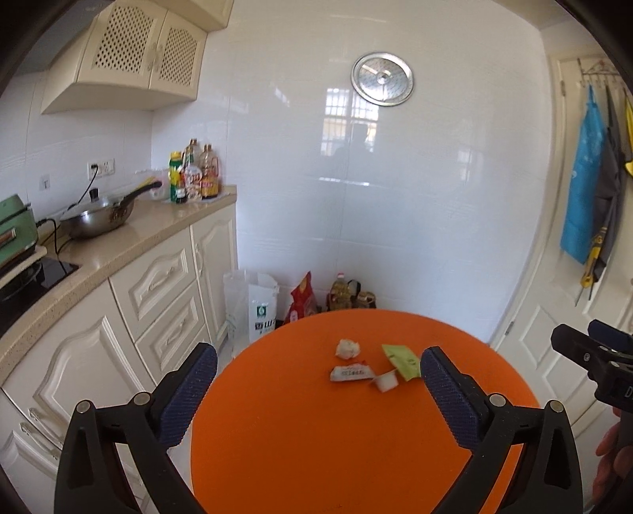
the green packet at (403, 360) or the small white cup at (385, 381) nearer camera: the small white cup
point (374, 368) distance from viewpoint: 43.1 centimetres
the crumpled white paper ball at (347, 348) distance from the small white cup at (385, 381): 10.3 centimetres
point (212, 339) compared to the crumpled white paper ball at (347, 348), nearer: the crumpled white paper ball at (347, 348)
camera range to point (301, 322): 55.3 centimetres
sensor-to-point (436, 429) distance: 29.5 centimetres
